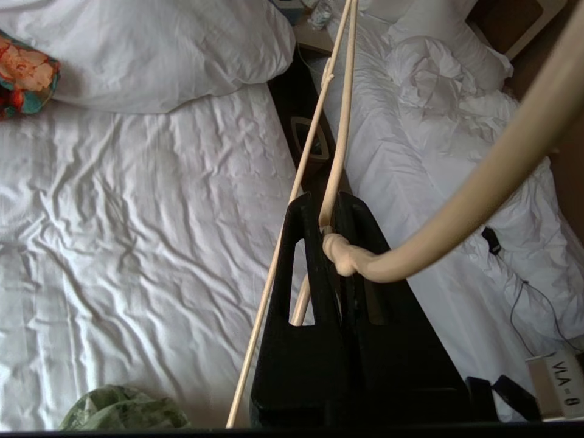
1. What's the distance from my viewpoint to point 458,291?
Approximately 126.8cm
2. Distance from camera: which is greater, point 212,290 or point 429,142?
Point 429,142
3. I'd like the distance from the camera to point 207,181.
Approximately 93.4cm
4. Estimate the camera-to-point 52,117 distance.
Approximately 82.5cm
